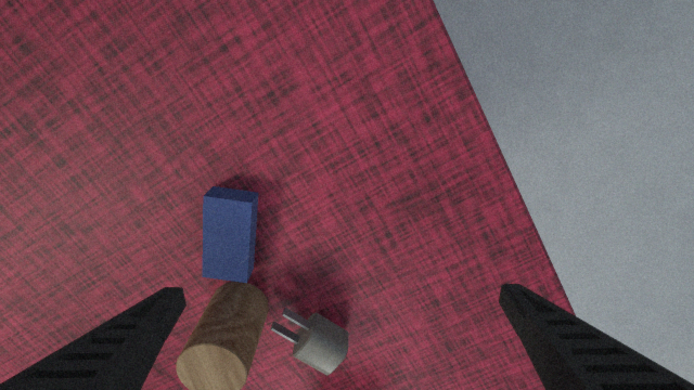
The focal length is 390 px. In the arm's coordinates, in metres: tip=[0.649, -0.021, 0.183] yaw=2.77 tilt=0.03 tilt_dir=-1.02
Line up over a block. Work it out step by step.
Block: at (229, 233)
Going straight down, the gripper lands at: (347, 181)
Offset right in the picture: about -0.064 m
Offset up in the picture: about -0.024 m
Picture right, in the arm's axes = (cos(yaw), sin(yaw)) = (cos(2.77), sin(2.77)) = (-0.932, 0.363)
Picture up, in the arm's axes = (-sin(yaw), cos(yaw)) = (-0.363, -0.932)
Move = offset right * picture right + offset up * picture up = -0.064 * (-0.932, 0.363) + (-0.024) * (-0.363, -0.932) = (0.068, -0.001) m
Target = tip + move = (0.649, -0.021) + (0.068, -0.001) = (0.717, -0.022) m
Length of the move = sqrt(0.068^2 + (-0.001)^2) = 0.068 m
Lined up before moving (within 0.02 m)? 0.068 >= 0.02, so no
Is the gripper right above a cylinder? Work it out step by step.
Cylinder: at (225, 339)
Going straight down, the gripper lands at: (347, 181)
Offset right in the picture: about -0.060 m
Offset up in the picture: about -0.065 m
Picture right, in the arm's axes = (cos(yaw), sin(yaw)) = (cos(2.77), sin(2.77)) = (-0.932, 0.363)
Picture up, in the arm's axes = (-sin(yaw), cos(yaw)) = (-0.363, -0.932)
Move = offset right * picture right + offset up * picture up = -0.060 * (-0.932, 0.363) + (-0.065) * (-0.363, -0.932) = (0.080, 0.039) m
Target = tip + move = (0.649, -0.021) + (0.080, 0.039) = (0.729, 0.018) m
Length of the move = sqrt(0.080^2 + 0.039^2) = 0.089 m
Lined up (within 0.02 m)? 0.089 >= 0.02, so no
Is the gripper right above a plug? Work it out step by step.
Plug: at (316, 340)
Going straight down, the gripper lands at: (347, 181)
Offset right in the picture: about -0.019 m
Offset up in the picture: about -0.089 m
Picture right, in the arm's axes = (cos(yaw), sin(yaw)) = (cos(2.77), sin(2.77)) = (-0.932, 0.363)
Picture up, in the arm's axes = (-sin(yaw), cos(yaw)) = (-0.363, -0.932)
Move = offset right * picture right + offset up * picture up = -0.019 * (-0.932, 0.363) + (-0.089) * (-0.363, -0.932) = (0.050, 0.076) m
Target = tip + move = (0.649, -0.021) + (0.050, 0.076) = (0.699, 0.055) m
Length of the move = sqrt(0.050^2 + 0.076^2) = 0.091 m
Lined up (within 0.02 m)? 0.091 >= 0.02, so no
